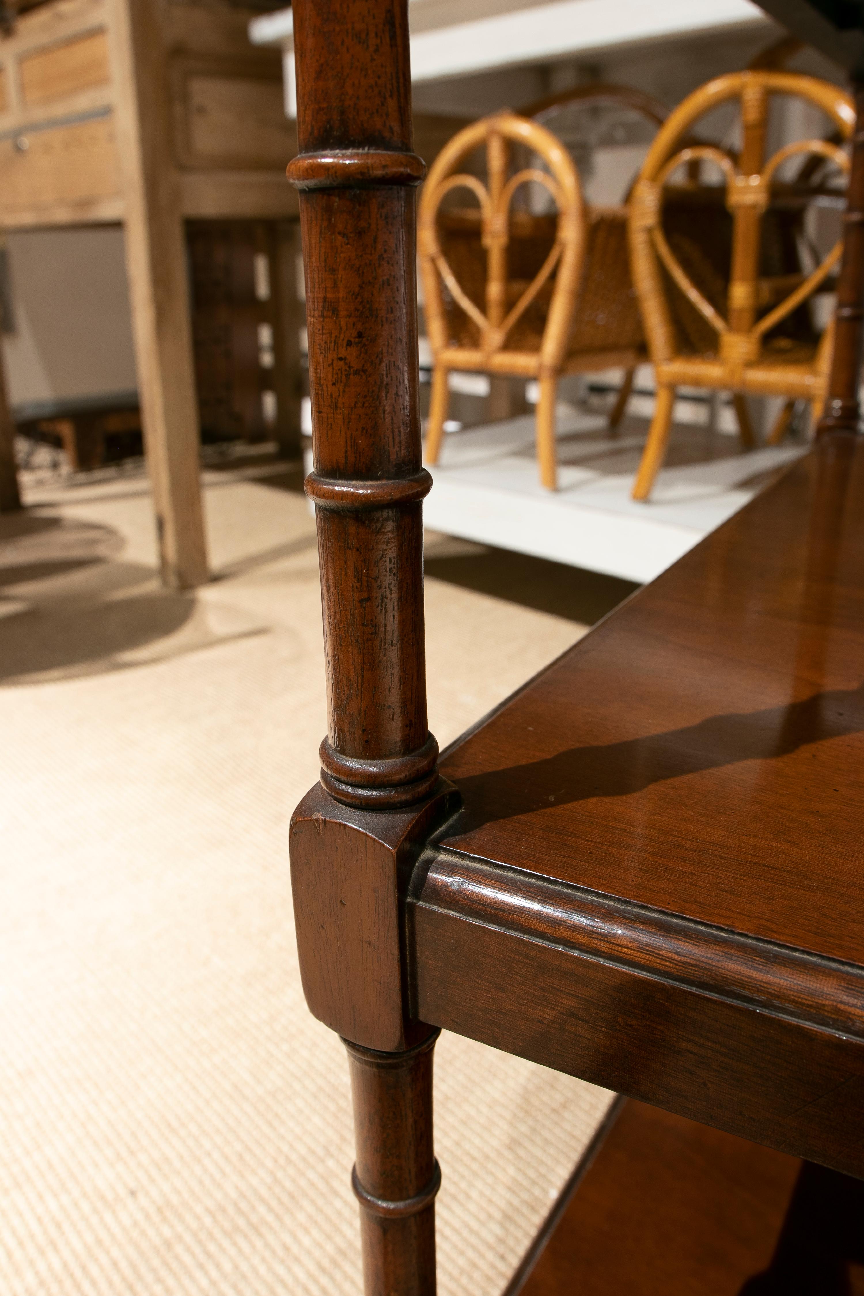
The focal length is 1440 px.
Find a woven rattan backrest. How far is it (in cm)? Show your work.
Pixel: (500, 235)
Endpoints: (500, 113), (505, 346)
Size in pixels = √((505 - 500)² + (346 - 113)²) = 233 px
Real size ≈ 50.9 cm
Depth = focal length × real size / size in pixels = 1440 × 50.9 / 233 = 314.6 cm
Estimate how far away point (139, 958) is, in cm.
222.1
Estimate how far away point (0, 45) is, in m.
3.768
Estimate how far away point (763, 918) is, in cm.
142.0
